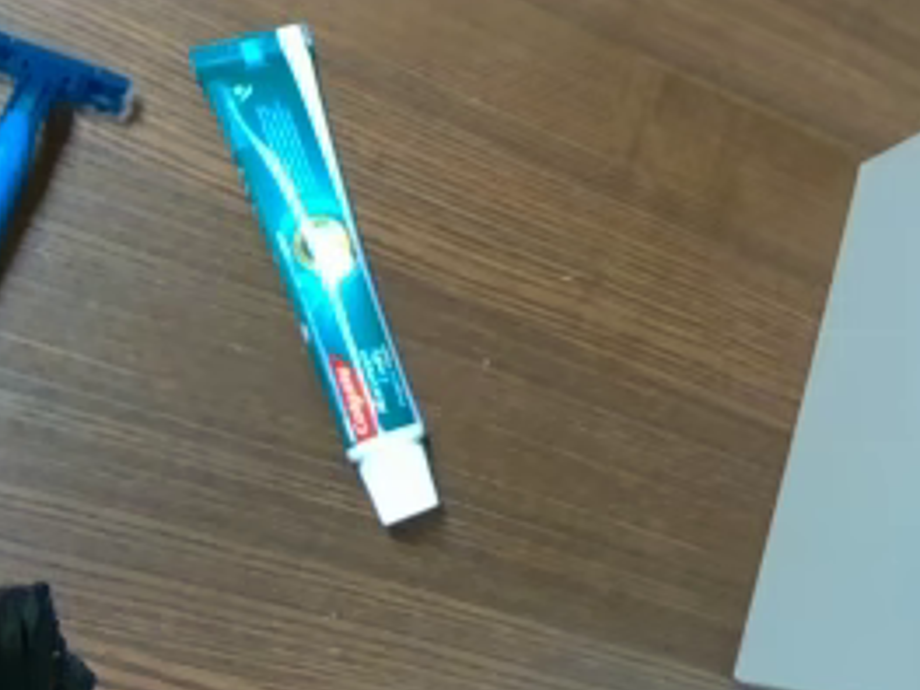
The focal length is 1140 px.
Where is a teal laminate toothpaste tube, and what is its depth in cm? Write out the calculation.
Location: (253, 68)
Edges: (247, 36), (388, 524)
Size in the image = sqrt((388 - 247)**2 + (524 - 36)**2) = 508 px
Actual size ~ 14.1 cm
Distance = focal length * actual size / size in the image = 1140 * 14.1 / 508 = 31.6 cm
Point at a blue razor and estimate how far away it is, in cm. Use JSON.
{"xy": [61, 82], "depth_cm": 29.6}
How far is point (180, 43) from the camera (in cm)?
32.3
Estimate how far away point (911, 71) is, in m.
0.432
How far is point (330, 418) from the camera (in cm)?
31.3
